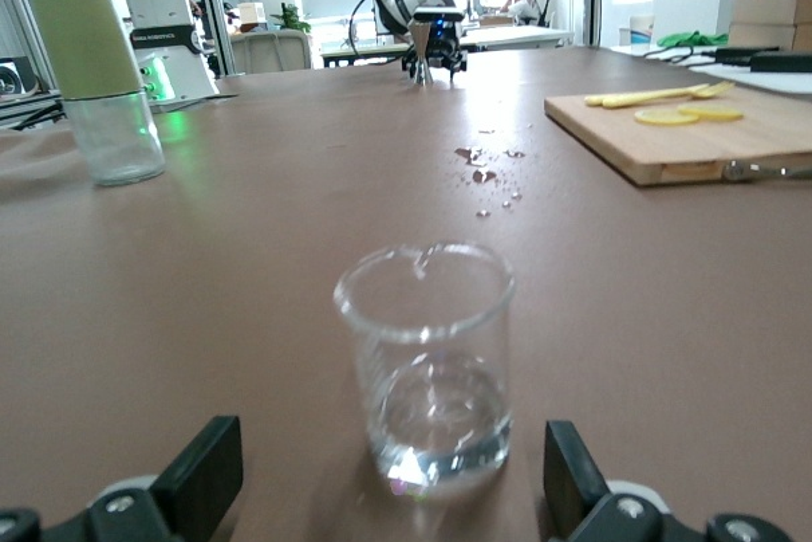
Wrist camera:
(1) From the tips of the fingers, how far forward along the approach axis is the wooden cutting board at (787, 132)?
Solution: The wooden cutting board: 10.6 inches.
(2) how much do we translate the arm in the plane normal to the approach direction to target the wooden cutting board
Solution: 12.0 inches right and 4.7 inches up.
